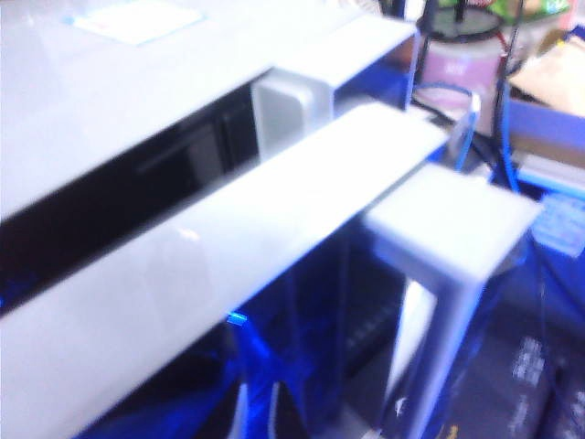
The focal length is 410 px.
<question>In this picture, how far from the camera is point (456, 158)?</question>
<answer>47.2 centimeters</answer>
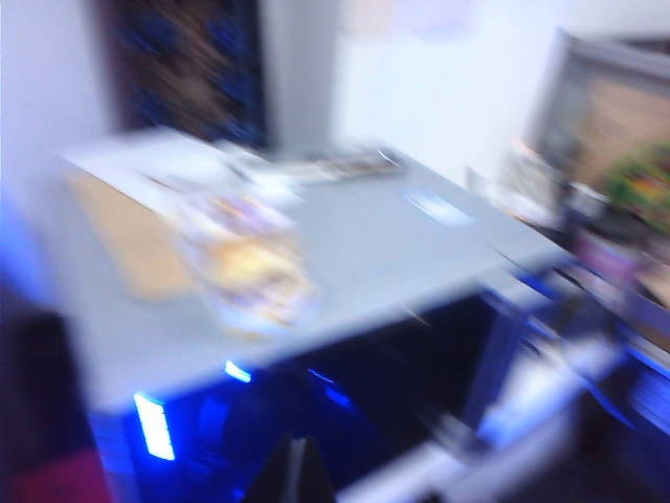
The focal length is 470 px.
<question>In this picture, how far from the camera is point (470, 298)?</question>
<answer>42.3 centimeters</answer>
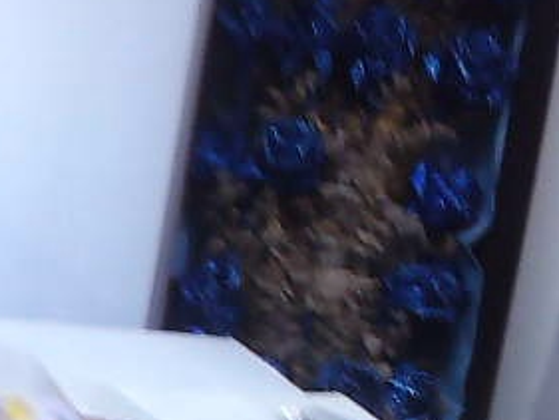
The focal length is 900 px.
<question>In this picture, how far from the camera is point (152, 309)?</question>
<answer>55.1 centimeters</answer>
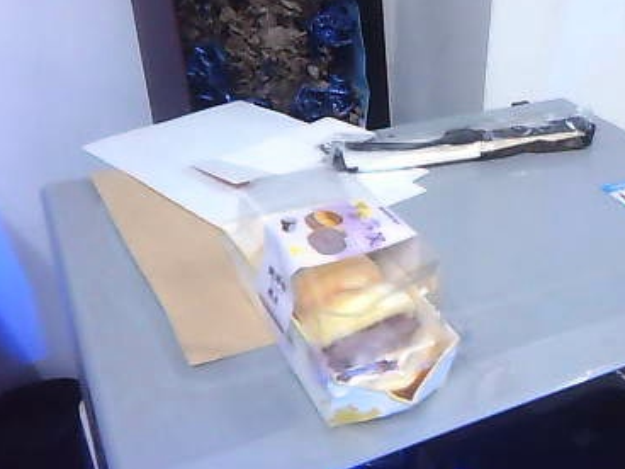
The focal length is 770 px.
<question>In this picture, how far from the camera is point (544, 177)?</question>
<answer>54.2 centimeters</answer>
